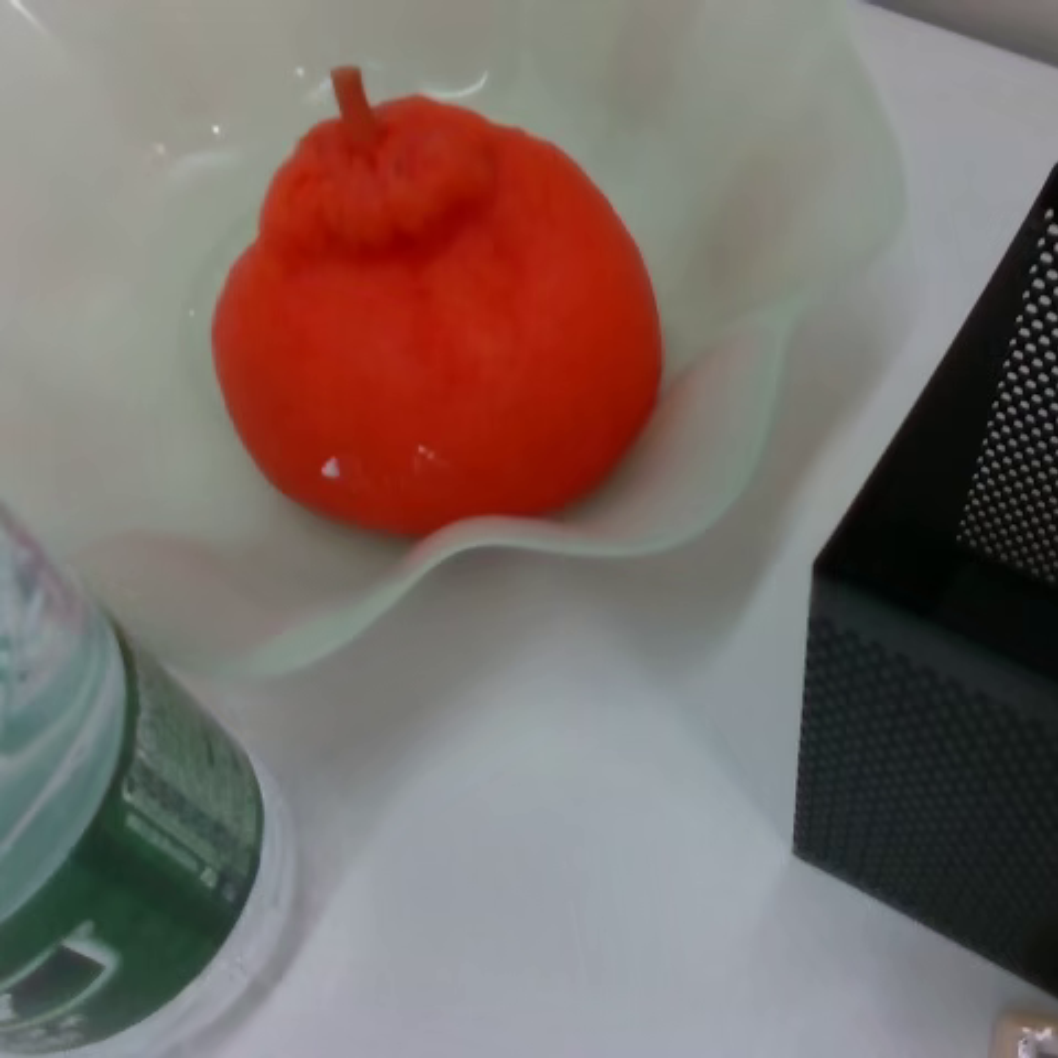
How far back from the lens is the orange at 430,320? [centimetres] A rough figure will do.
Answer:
24 centimetres
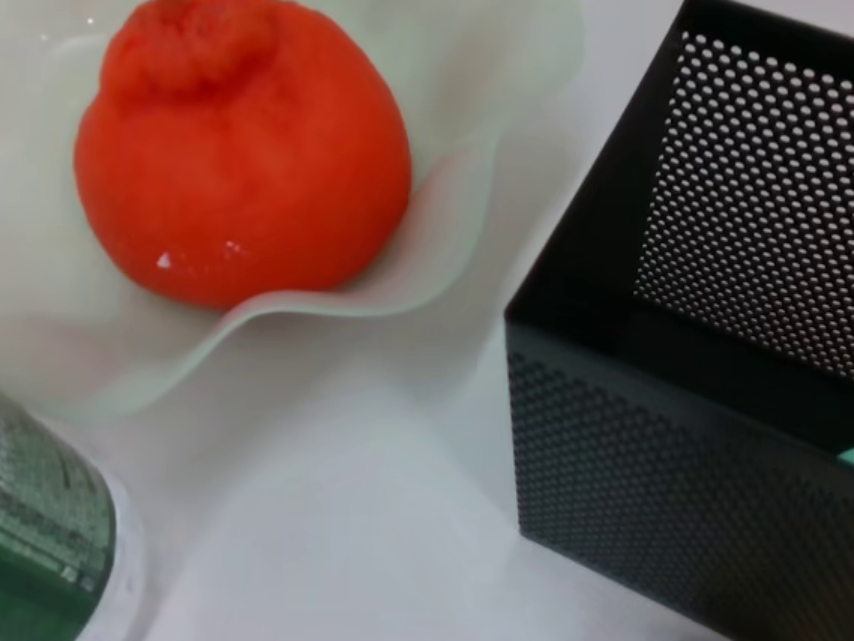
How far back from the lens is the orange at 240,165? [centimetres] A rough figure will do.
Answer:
22 centimetres
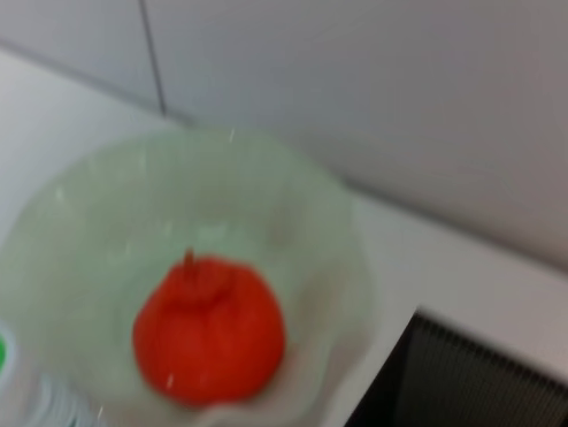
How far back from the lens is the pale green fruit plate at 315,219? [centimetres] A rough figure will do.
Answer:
42 centimetres
